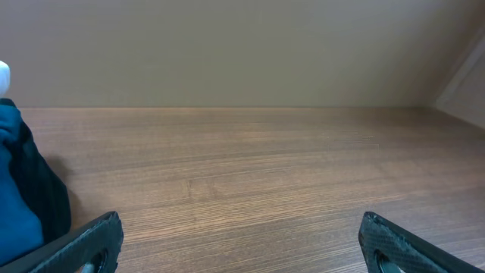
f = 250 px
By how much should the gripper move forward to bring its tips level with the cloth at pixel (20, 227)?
6.9 centimetres
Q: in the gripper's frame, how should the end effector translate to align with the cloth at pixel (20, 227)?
left: 17.4 centimetres / down: 7.6 centimetres
